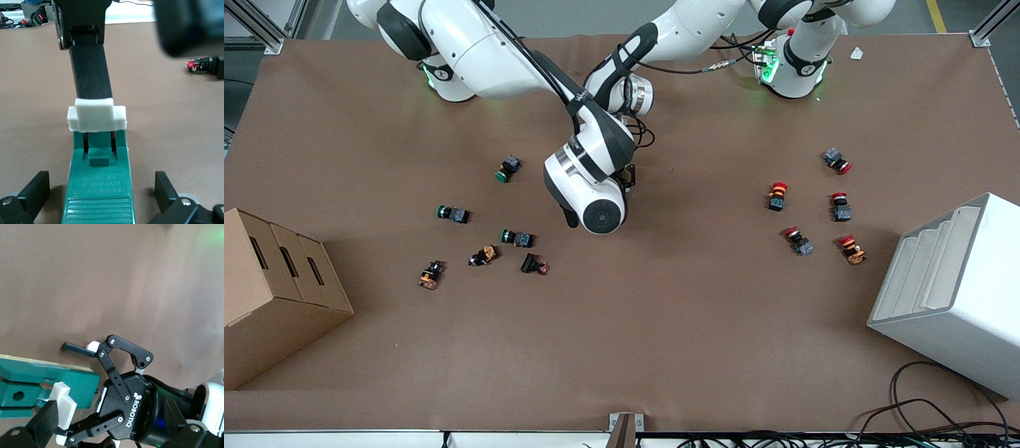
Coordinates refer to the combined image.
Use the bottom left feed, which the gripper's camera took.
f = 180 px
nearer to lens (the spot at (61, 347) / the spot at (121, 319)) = spot at (61, 347)
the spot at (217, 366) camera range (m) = 0.487
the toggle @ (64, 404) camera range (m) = 0.158
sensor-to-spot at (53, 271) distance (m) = 0.200
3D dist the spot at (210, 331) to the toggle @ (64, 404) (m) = 0.396
